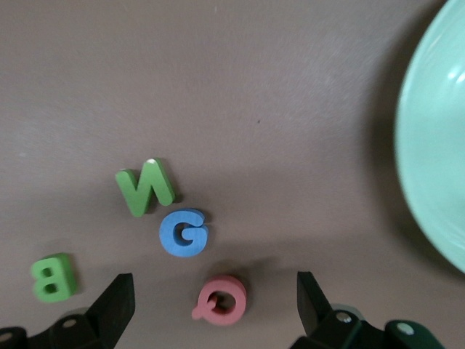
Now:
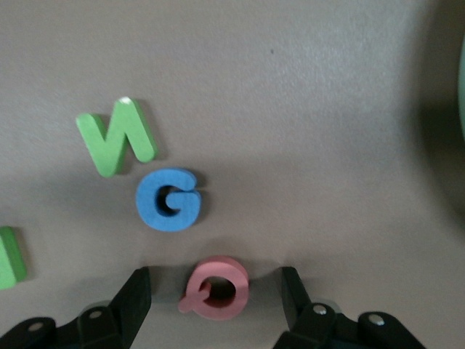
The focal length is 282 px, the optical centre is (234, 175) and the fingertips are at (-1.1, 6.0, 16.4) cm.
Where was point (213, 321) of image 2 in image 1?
[220, 326]
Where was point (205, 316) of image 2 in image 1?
[212, 322]
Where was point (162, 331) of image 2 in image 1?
[179, 334]
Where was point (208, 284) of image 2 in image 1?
[214, 296]
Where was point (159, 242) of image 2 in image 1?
[177, 264]
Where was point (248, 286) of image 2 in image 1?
[246, 299]
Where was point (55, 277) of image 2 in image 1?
[98, 291]
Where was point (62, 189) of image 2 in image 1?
[104, 225]
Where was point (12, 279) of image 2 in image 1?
[67, 293]
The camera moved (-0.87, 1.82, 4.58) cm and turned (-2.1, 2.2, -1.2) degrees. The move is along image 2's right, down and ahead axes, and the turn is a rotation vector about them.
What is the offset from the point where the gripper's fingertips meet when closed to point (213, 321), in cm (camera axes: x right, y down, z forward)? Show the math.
Same point in image 1: (220, 326)
Lens distortion: small
Without the rotation = (220, 326) rotated by (2.1, -2.2, 1.2) degrees = (206, 313)
Shift in y = 313 - 321 = -8 px, too small to triangulate
Depth by eye ~ 15.3 cm
Right of the camera = (x - centre x) * depth / focal length = (213 - 234) * 15.3 / 282 = -1.1 cm
Down from the camera = (y - centre y) * depth / focal length = (321 - 175) * 15.3 / 282 = 7.9 cm
Offset = (right, down, depth) - fingertips = (-1.1, 7.9, 15.3) - (-1.1, 6.0, 16.4) = (0.0, 1.9, -1.1) cm
Would closing now pinch that exact spot? no
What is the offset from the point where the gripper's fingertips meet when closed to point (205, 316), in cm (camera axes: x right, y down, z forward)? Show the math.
Same point in image 1: (212, 322)
Lens distortion: small
Without the rotation = (212, 322) rotated by (2.1, -2.2, 1.2) degrees = (199, 309)
Shift in y = 309 - 316 = -7 px, too small to triangulate
Depth by eye ~ 14.5 cm
Right of the camera = (x - centre x) * depth / focal length = (205 - 234) * 14.5 / 282 = -1.5 cm
Down from the camera = (y - centre y) * depth / focal length = (316 - 175) * 14.5 / 282 = 7.2 cm
Offset = (right, down, depth) - fingertips = (-1.5, 7.2, 14.5) - (-1.1, 6.0, 16.4) = (-0.4, 1.2, -1.9) cm
Would closing now pinch that exact spot? maybe
